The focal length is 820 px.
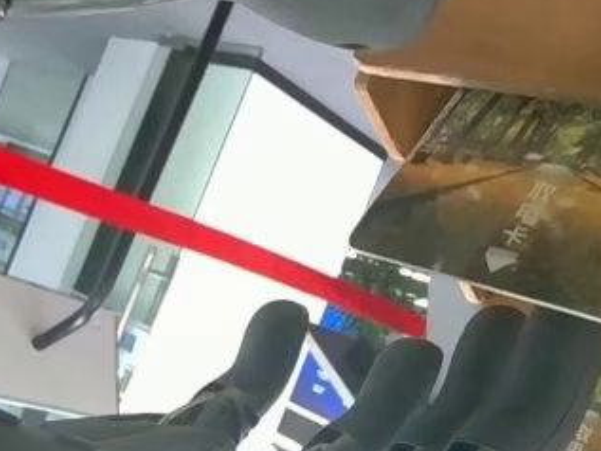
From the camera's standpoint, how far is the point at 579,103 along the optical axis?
12.4 centimetres

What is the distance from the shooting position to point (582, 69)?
123 mm

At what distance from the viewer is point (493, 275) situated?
10.8 centimetres

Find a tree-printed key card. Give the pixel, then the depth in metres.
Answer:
[556,213], 0.110 metres

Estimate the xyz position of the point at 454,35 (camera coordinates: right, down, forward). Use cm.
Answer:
(2.7, -3.2, 14.2)

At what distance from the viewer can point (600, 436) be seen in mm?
164

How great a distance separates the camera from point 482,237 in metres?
0.113

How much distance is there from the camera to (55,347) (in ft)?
4.367

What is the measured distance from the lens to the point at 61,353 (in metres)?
1.334

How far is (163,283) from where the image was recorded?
3.138m
